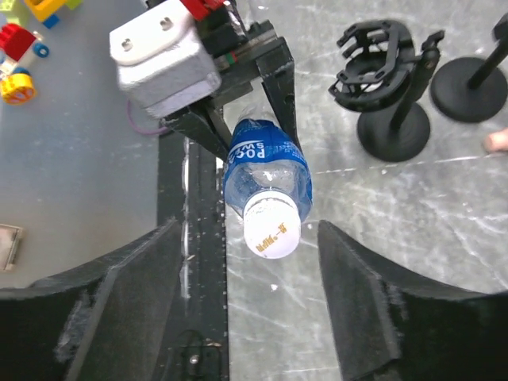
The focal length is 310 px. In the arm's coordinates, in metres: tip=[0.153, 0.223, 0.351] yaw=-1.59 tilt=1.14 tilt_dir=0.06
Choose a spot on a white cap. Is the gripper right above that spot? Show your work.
White cap: at (272, 224)
Where the gripper would land: (252, 229)
Offset right in the picture: about 0.010 m
Offset up in the picture: about 0.002 m
Picture right, in the arm's axes = (cos(yaw), sin(yaw)) = (cos(-1.59), sin(-1.59)) = (-0.019, -1.000)
Picture up, in the arm's axes = (-sin(yaw), cos(yaw)) = (1.000, -0.019)
Move = offset right * picture right + offset up * picture up = 0.010 * (-0.019, -1.000) + 0.002 * (1.000, -0.019) = (0.002, -0.010) m
New position = tip + move = (0.153, 0.223) + (0.002, -0.010) = (0.155, 0.213) m
Length of the move = sqrt(0.002^2 + (-0.010)^2) = 0.010 m
Lined up (within 0.02 m)? 0.010 < 0.02, so yes
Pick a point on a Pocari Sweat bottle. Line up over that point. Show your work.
Pocari Sweat bottle: at (267, 176)
Where the gripper would land: (252, 229)
Offset right in the picture: about 0.004 m
Offset up in the picture: about 0.033 m
Picture right, in the arm's axes = (cos(yaw), sin(yaw)) = (cos(-1.59), sin(-1.59)) = (-0.019, -1.000)
Picture up, in the arm's axes = (-sin(yaw), cos(yaw)) = (1.000, -0.019)
Move = offset right * picture right + offset up * picture up = 0.004 * (-0.019, -1.000) + 0.033 * (1.000, -0.019) = (0.033, -0.005) m
New position = tip + move = (0.153, 0.223) + (0.033, -0.005) = (0.186, 0.218) m
Length of the move = sqrt(0.033^2 + (-0.005)^2) = 0.033 m
Lined up before the move (within 0.02 m)? 0.033 >= 0.02, so no
